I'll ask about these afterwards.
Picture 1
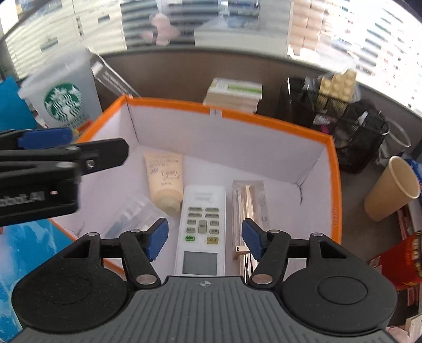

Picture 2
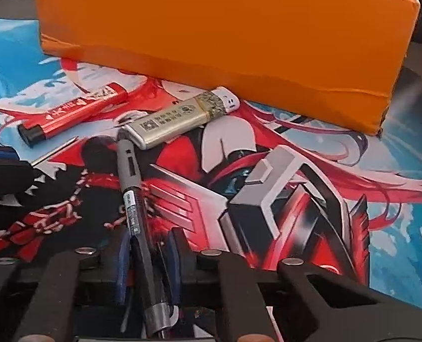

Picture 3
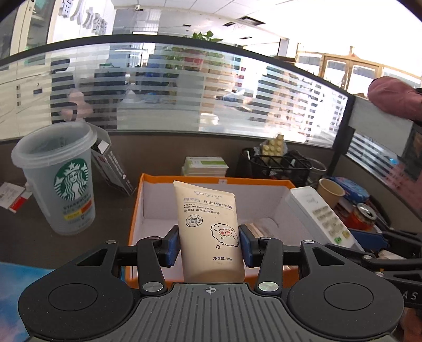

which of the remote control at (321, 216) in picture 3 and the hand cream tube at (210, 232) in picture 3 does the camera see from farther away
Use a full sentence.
Depth comparison of the remote control at (321, 216) in picture 3 and the hand cream tube at (210, 232) in picture 3: the farther is the remote control.
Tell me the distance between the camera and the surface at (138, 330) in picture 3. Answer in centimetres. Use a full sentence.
The camera is separated from the surface at (138, 330) in picture 3 by 3.9 cm.
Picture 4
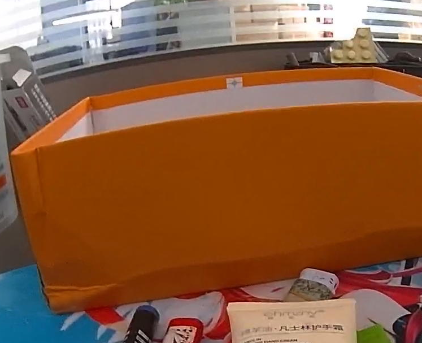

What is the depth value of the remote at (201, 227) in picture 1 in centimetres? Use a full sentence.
The camera depth at the remote at (201, 227) in picture 1 is 22.1 cm.
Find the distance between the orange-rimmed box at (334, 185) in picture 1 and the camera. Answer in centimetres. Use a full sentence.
From where the picture was taken, the orange-rimmed box at (334, 185) in picture 1 is about 16.3 cm away.
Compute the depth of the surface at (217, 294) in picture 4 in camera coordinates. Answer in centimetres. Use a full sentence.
The surface at (217, 294) in picture 4 sits 24.4 cm from the camera.
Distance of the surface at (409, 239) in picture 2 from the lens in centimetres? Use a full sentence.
The surface at (409, 239) in picture 2 is at a depth of 19.6 cm.
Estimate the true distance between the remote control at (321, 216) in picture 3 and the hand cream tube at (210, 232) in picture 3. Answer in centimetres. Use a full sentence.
As the crow flies, the remote control at (321, 216) in picture 3 to the hand cream tube at (210, 232) in picture 3 is 12.3 cm.
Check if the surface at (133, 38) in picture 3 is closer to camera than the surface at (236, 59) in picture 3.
yes
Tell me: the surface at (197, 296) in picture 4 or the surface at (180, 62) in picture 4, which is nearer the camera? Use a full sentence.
Of the surface at (197, 296) in picture 4 and the surface at (180, 62) in picture 4, the camera is closer to the surface at (197, 296) in picture 4.
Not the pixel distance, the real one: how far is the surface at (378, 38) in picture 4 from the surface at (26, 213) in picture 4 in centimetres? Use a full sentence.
From the surface at (378, 38) in picture 4 to the surface at (26, 213) in picture 4 it is 54.4 cm.
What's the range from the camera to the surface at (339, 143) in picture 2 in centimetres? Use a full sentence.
From where the picture was taken, the surface at (339, 143) in picture 2 is about 25.1 cm away.
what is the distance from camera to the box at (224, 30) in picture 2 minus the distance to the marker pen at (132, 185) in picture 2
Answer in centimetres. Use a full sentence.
The front-to-back separation from the marker pen at (132, 185) in picture 2 back to the box at (224, 30) in picture 2 is 5.6 cm.
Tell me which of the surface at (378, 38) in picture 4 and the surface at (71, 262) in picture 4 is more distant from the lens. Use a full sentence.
Checking the surface at (378, 38) in picture 4 against the surface at (71, 262) in picture 4, the farther from the camera turns out to be the surface at (378, 38) in picture 4.
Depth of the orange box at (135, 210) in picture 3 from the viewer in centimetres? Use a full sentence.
The orange box at (135, 210) in picture 3 lies at roughly 24.9 cm from the camera.
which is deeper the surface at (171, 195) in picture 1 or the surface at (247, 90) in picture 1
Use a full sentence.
Of the surface at (171, 195) in picture 1 and the surface at (247, 90) in picture 1, the more distant from the viewpoint is the surface at (247, 90) in picture 1.
